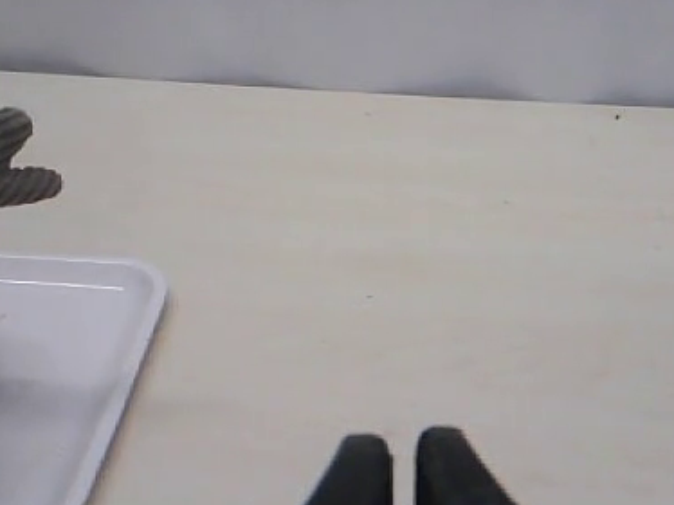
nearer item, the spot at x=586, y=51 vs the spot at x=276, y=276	The spot at x=276, y=276.
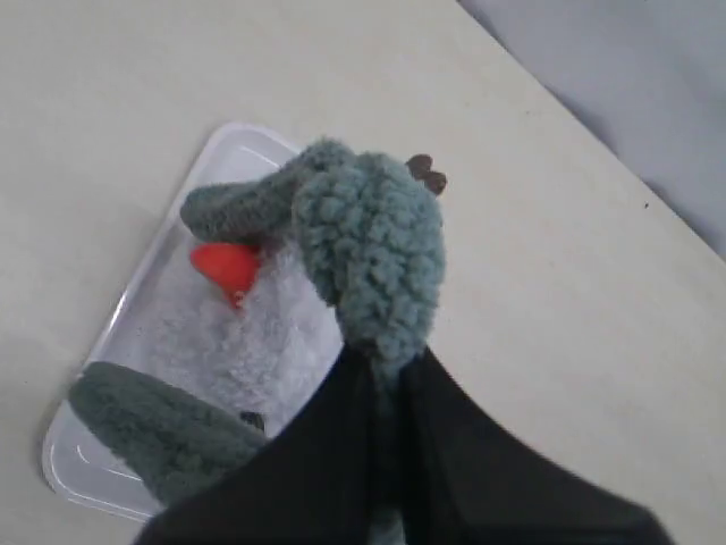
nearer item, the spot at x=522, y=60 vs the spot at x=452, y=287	The spot at x=452, y=287.
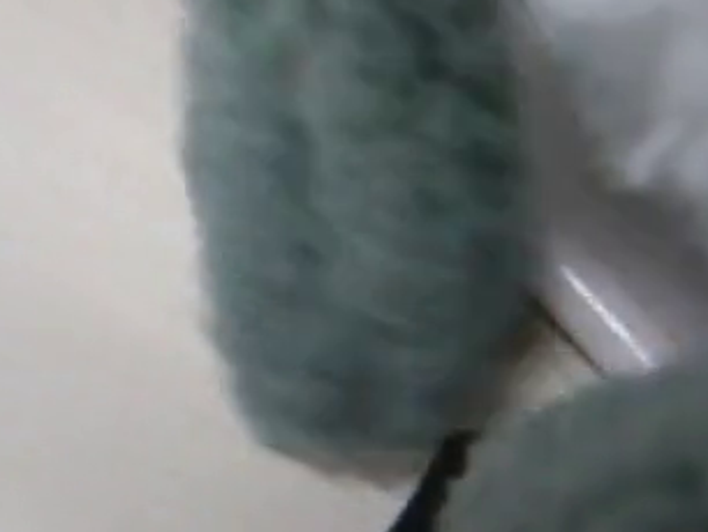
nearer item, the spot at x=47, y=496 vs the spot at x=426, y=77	The spot at x=426, y=77.
